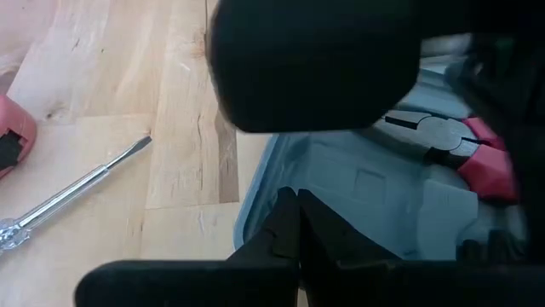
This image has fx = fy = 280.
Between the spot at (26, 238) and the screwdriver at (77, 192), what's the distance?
2.2 centimeters.

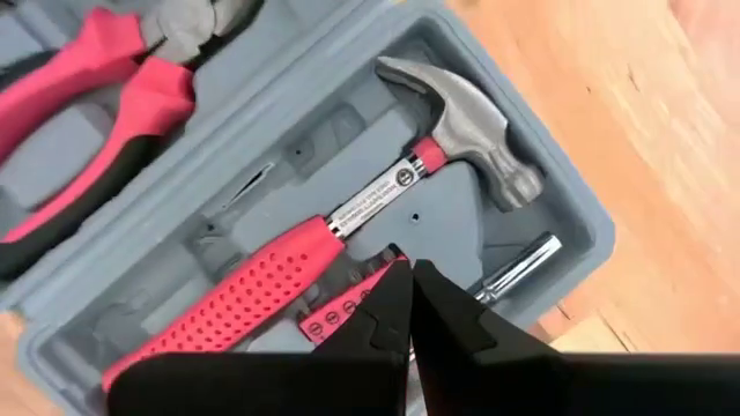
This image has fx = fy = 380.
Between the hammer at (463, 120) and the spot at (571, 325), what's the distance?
10.4 centimeters.

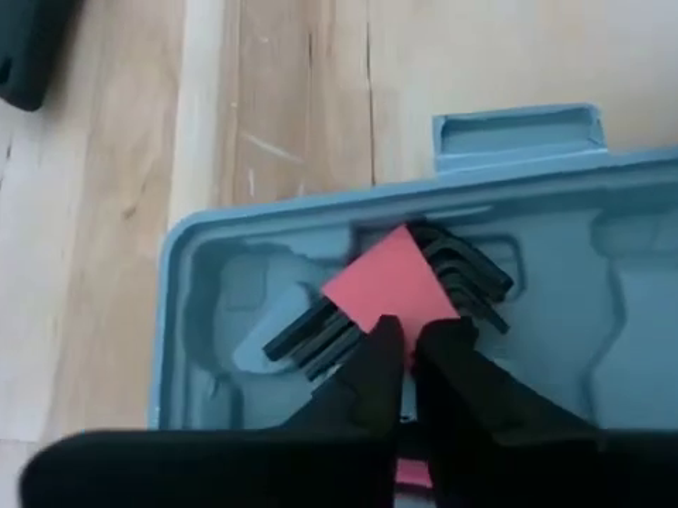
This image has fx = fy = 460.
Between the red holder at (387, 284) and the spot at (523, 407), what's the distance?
4.8 centimeters.

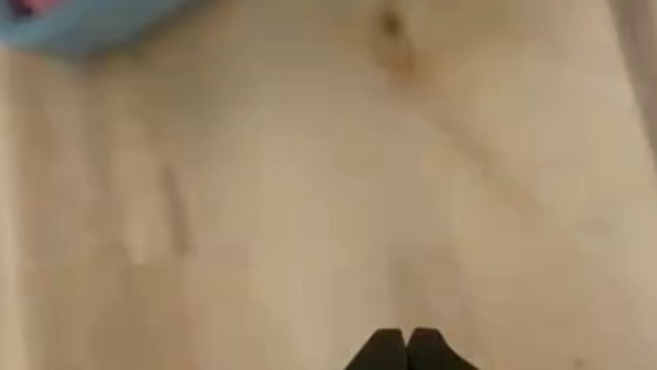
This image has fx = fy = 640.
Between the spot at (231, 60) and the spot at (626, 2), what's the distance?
10.2 centimeters.

